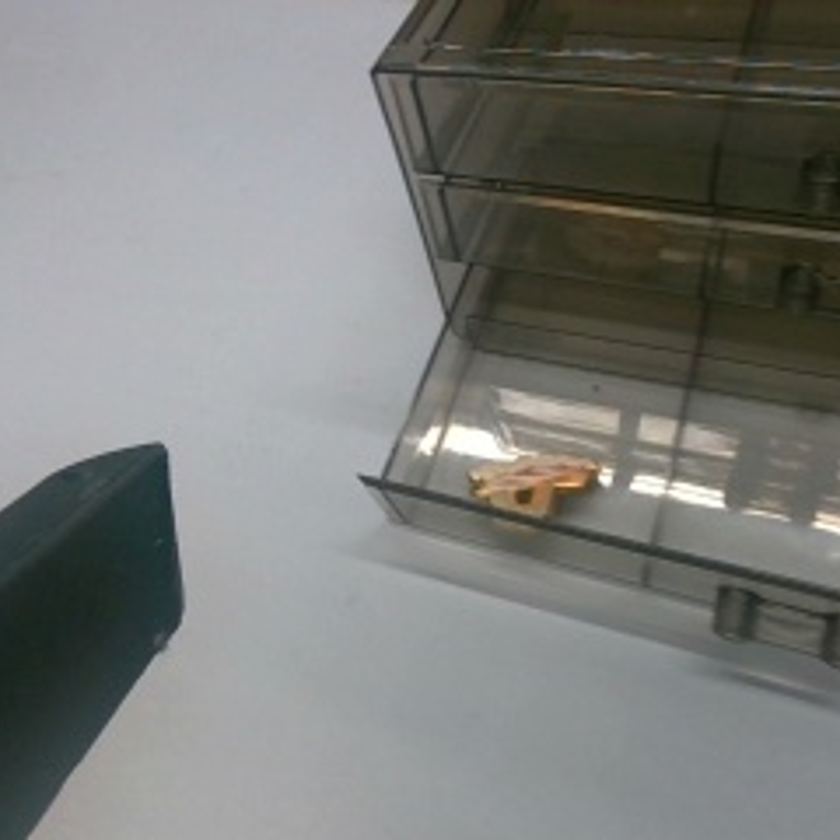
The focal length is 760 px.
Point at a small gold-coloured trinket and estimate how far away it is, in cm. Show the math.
Pixel: (519, 484)
Endpoints: (474, 486), (589, 486)
Size in the image = 589 - 474 = 115 px
Real size ~ 3.3 cm
Depth = focal length * real size / size in the image = 760 * 3.3 / 115 = 21.8 cm
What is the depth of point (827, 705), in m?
0.185
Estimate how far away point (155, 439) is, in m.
0.264
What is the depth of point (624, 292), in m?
0.256
